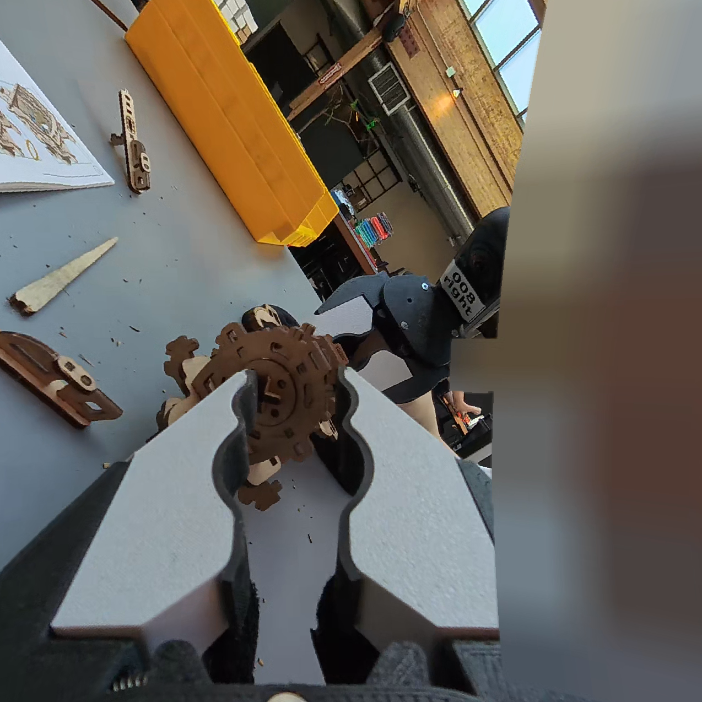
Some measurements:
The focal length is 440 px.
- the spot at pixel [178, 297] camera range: 27.3 cm.
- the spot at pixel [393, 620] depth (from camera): 6.3 cm.
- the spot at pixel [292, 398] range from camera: 14.9 cm.
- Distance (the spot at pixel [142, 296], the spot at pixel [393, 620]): 21.9 cm.
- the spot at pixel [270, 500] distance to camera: 16.2 cm.
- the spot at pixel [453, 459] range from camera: 9.6 cm.
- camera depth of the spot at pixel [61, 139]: 25.0 cm.
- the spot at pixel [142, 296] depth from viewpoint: 23.3 cm.
